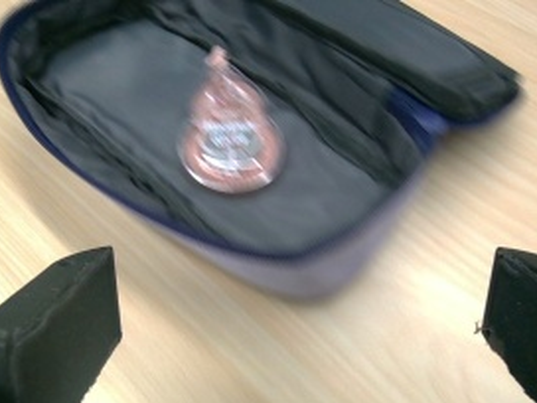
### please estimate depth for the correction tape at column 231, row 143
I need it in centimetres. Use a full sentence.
The depth of the correction tape at column 231, row 143 is 22.9 centimetres.

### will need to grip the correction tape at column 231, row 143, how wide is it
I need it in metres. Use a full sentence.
Measured across, the correction tape at column 231, row 143 comes to 0.051 metres.

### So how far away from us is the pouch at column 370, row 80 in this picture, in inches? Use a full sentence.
The pouch at column 370, row 80 appears at a camera distance of 8.3 inches.

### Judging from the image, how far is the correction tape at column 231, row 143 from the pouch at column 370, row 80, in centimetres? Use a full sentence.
The vector from the correction tape at column 231, row 143 to the pouch at column 370, row 80 has a length of 7.7 centimetres.

